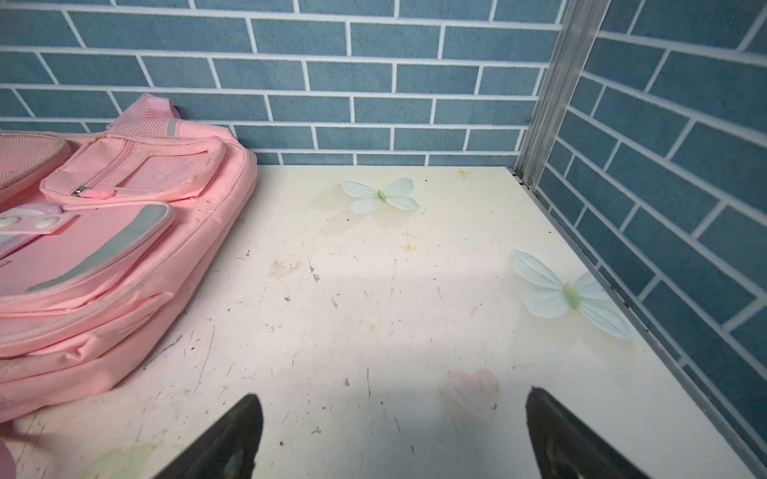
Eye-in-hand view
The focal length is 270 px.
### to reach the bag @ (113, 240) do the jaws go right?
nope

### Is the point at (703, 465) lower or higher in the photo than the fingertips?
In the photo, the point at (703, 465) appears lower than the fingertips.

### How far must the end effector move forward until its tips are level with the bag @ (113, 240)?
12.9 centimetres from the fingertips.

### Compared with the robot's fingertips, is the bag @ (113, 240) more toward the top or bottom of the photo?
The bag @ (113, 240) is closer to the top edge than the robot's fingertips.

